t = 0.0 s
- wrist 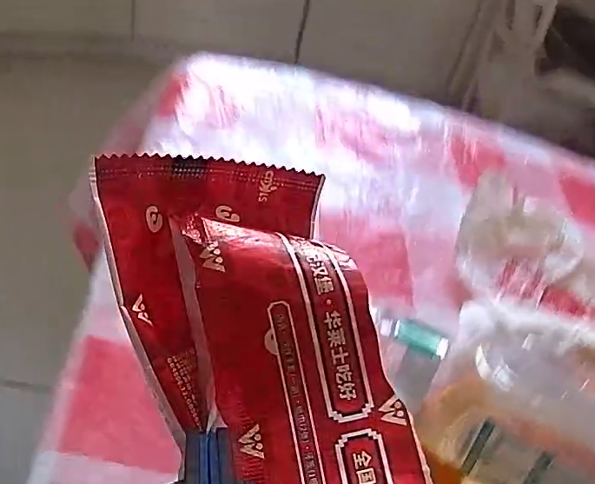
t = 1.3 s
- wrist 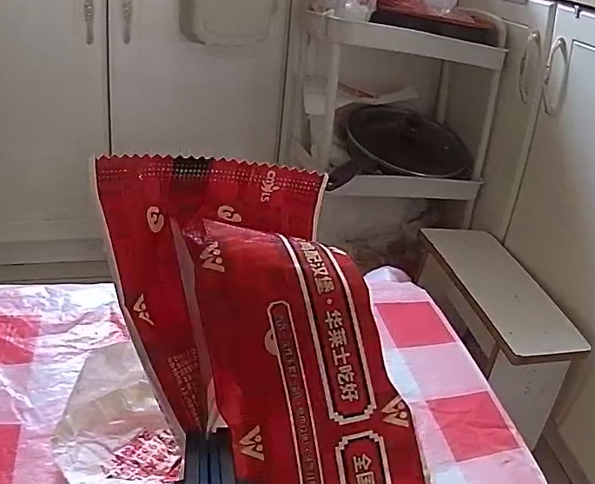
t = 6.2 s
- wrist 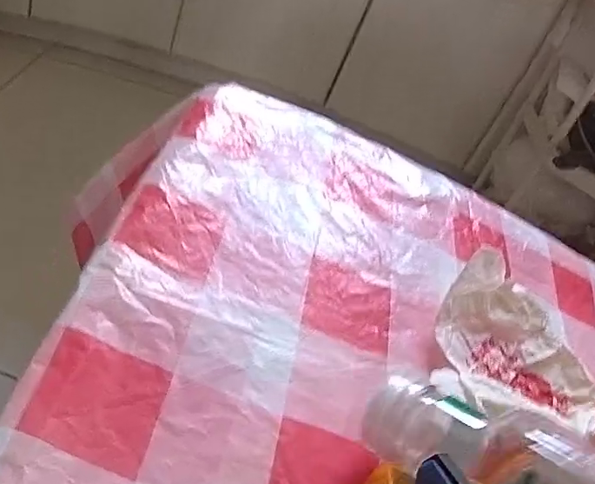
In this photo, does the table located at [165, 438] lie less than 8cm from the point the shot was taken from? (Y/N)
N

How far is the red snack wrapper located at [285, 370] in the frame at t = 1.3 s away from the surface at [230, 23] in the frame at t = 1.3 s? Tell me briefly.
Around 91.7cm.

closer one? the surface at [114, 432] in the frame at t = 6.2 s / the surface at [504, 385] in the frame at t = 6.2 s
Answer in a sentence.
That's the surface at [114, 432] in the frame at t = 6.2 s.

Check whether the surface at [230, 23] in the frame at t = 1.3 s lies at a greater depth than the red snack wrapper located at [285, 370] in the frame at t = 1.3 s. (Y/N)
Y

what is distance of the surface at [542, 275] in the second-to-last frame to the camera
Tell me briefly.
Approximately 91.0cm.

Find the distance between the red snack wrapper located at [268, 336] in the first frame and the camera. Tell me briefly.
Depth: 12.2cm.

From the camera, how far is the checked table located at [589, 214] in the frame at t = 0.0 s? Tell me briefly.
Roughly 41.1cm.

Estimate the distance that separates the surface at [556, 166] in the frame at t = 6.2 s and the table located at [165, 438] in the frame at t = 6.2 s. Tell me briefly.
approx 87.0cm

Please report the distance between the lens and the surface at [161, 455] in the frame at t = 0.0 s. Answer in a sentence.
It's 19.8cm away.

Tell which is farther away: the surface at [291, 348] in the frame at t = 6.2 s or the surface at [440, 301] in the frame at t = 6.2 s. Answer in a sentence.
The surface at [440, 301] in the frame at t = 6.2 s, it's more distant.

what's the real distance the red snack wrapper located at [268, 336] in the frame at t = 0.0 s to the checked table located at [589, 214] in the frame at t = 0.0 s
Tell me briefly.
39.2cm

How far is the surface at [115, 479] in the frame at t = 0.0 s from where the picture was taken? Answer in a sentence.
It's roughly 18.5cm from the lens.

